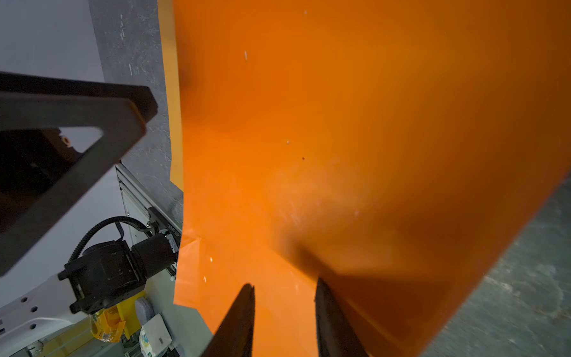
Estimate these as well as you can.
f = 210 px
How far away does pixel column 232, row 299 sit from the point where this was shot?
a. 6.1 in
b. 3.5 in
a.
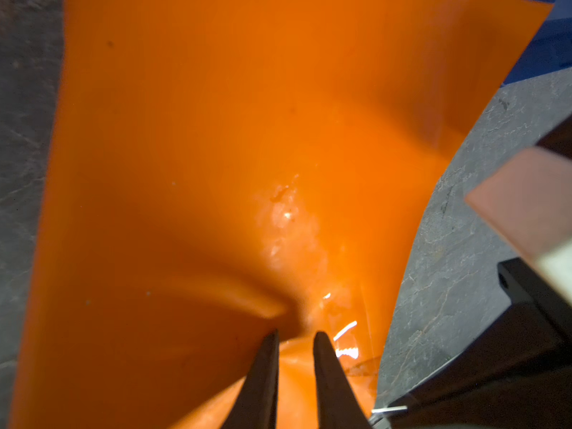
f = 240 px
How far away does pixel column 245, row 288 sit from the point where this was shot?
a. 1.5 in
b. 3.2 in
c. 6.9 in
b.
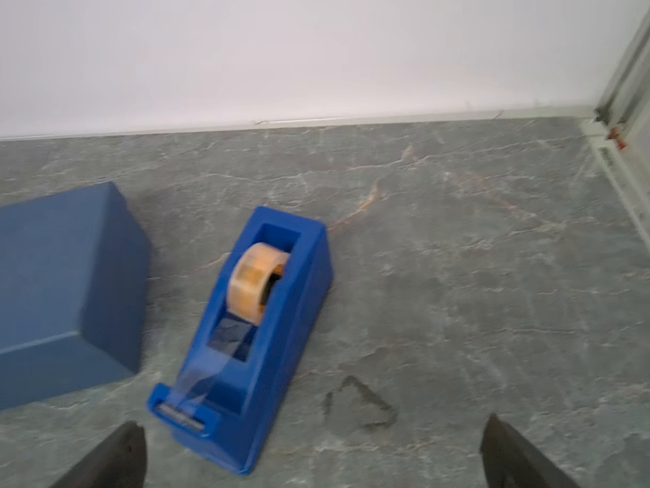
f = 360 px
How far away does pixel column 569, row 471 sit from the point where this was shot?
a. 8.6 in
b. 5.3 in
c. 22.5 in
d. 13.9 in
a.
